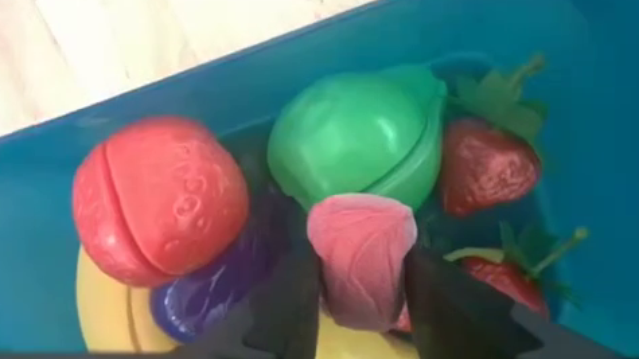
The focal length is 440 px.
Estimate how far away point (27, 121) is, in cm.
17.6
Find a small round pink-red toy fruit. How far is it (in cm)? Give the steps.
Pixel: (159, 195)
Edge pixels: (86, 249), (227, 152)
Apparent span = sqrt((227 - 86)**2 + (249 - 152)**2) = 171 px
Real span ~ 4.1 cm
Distance from the camera = focal length * real span / apparent span = 440 * 4.1 / 171 = 10.5 cm
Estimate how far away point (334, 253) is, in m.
0.098
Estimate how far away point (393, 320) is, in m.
0.104
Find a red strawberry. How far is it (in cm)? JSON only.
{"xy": [491, 162], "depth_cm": 13.4}
